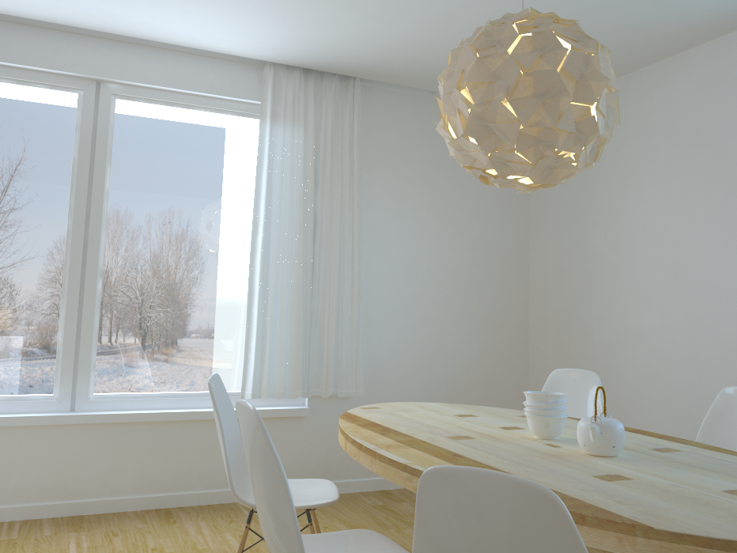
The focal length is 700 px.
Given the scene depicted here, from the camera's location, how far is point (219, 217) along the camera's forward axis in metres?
4.39

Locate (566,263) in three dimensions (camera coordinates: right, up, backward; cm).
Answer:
(137, 9, -484)

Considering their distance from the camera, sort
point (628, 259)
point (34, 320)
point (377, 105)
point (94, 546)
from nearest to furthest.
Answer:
point (94, 546)
point (34, 320)
point (628, 259)
point (377, 105)

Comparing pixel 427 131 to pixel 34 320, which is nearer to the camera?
pixel 34 320

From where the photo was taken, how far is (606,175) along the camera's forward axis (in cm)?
450

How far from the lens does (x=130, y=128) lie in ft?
13.7

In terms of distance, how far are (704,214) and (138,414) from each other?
3338 millimetres

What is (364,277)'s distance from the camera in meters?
4.67

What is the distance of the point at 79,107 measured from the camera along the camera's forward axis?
4.06m

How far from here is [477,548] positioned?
1.18 metres

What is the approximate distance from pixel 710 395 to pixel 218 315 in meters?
2.84

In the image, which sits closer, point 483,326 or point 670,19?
point 670,19

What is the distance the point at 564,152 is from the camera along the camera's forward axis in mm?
2271

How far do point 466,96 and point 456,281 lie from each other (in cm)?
275

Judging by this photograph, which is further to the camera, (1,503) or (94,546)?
(1,503)

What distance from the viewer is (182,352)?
4.28 metres

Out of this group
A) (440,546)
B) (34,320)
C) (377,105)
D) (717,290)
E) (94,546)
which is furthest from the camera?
(377,105)

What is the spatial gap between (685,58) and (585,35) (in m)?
2.07

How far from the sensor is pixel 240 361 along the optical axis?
4.42 meters

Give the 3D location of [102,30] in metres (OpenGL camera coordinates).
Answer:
(-1.52, 1.40, -3.94)

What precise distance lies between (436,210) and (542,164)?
8.71ft

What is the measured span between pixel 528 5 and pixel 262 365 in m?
2.54

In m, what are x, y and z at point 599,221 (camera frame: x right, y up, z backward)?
(1.51, 0.36, -4.55)
